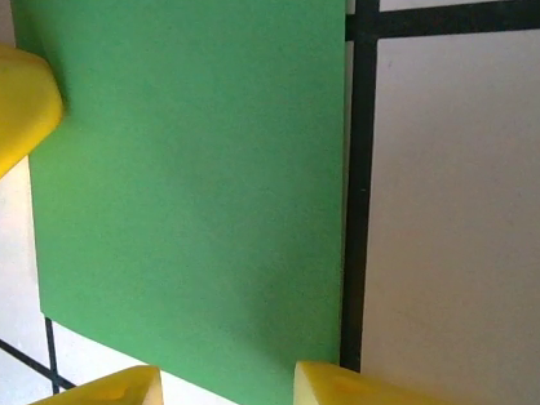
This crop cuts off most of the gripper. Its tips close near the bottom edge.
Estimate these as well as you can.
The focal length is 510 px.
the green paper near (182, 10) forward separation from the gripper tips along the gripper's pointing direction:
3.9 centimetres
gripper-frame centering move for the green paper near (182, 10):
0.9 centimetres to the left / 6.1 centimetres up
